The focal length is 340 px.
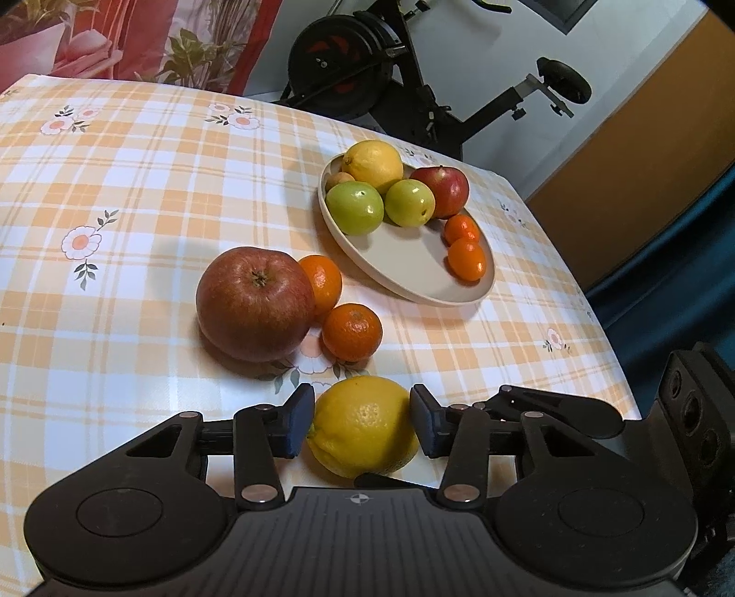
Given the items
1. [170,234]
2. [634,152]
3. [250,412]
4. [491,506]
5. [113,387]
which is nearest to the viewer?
[491,506]

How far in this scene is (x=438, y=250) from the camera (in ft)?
1.108

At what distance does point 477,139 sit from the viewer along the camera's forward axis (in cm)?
127.8

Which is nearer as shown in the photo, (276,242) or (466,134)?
(276,242)

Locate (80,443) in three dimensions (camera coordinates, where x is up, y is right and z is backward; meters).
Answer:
(-0.067, -0.142, -0.121)

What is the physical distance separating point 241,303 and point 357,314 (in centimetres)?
7.8

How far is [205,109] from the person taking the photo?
1.002 ft

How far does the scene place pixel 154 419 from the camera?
0.490ft

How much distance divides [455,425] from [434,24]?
5.186ft

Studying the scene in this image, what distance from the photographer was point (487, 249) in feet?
1.145

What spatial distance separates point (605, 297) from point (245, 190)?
98.2 cm

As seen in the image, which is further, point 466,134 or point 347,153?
point 466,134

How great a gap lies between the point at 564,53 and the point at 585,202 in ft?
2.496

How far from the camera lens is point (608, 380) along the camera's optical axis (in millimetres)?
399

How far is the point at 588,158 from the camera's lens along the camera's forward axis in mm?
668

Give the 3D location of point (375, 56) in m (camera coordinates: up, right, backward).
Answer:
(0.917, 0.057, -0.985)

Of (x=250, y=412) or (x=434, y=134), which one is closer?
(x=250, y=412)

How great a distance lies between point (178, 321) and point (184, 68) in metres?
0.729

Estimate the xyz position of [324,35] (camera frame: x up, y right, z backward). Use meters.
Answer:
(1.085, -0.140, -1.020)

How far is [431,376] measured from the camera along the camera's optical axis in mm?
253

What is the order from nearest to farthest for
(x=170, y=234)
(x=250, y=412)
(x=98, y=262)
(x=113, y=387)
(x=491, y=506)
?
(x=491, y=506) < (x=250, y=412) < (x=113, y=387) < (x=98, y=262) < (x=170, y=234)

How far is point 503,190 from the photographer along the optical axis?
570mm
